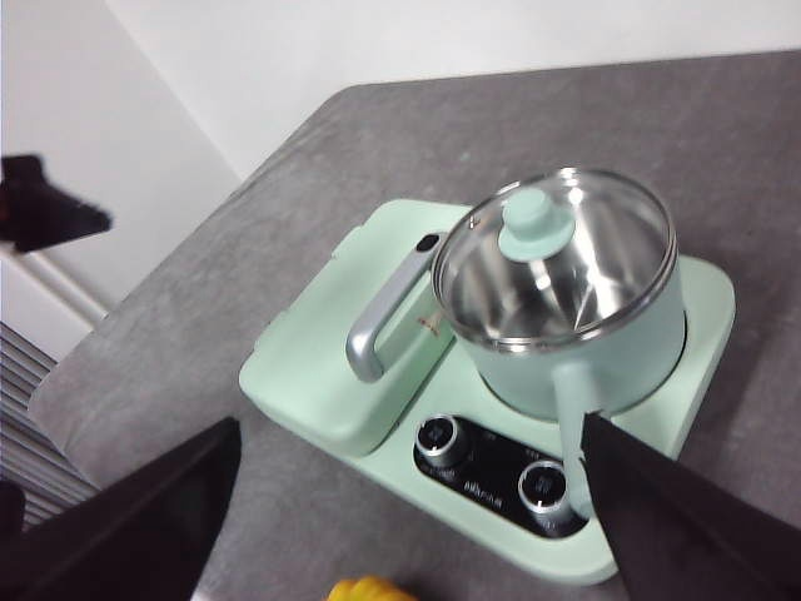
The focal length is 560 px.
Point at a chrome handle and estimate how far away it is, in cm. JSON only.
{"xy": [359, 347], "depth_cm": 42.1}
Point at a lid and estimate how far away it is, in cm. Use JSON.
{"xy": [560, 257], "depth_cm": 37.1}
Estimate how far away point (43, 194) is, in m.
0.31
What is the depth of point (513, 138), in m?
0.74
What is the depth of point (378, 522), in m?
0.45
